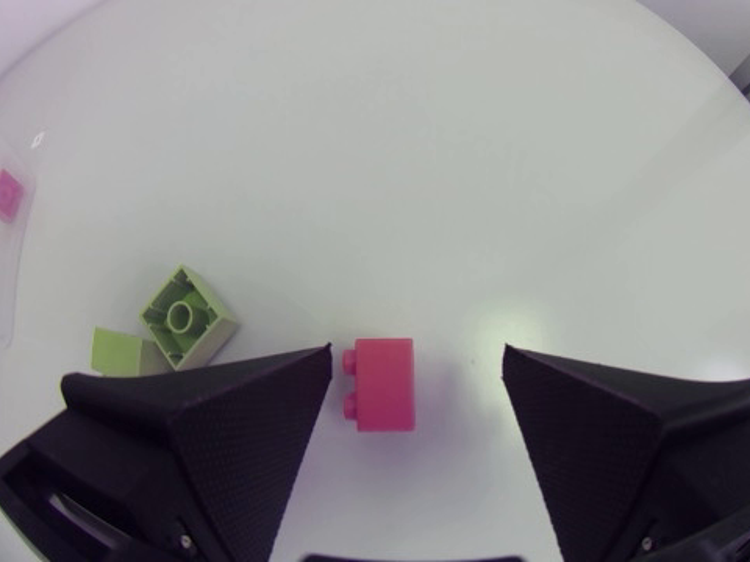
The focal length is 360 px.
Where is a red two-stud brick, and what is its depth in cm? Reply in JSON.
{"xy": [385, 384], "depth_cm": 10.9}
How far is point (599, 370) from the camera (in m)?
0.07
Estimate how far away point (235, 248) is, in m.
0.15
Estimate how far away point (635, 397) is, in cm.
5.1
